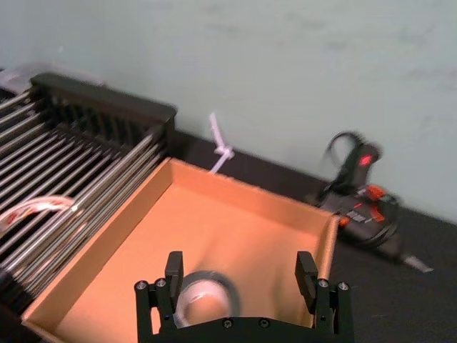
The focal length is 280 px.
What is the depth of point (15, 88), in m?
0.430
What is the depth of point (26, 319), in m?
0.201
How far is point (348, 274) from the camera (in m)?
0.280
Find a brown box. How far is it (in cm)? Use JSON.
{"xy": [238, 230], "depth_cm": 31.2}
